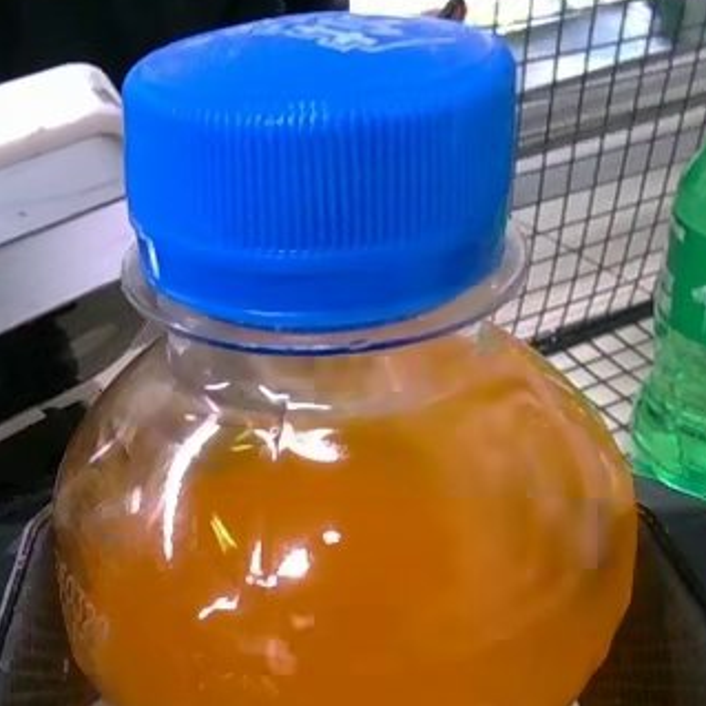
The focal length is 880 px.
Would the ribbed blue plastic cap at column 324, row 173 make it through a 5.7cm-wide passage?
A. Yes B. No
A.
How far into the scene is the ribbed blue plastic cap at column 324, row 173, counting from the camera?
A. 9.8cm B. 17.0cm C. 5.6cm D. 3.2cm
C.
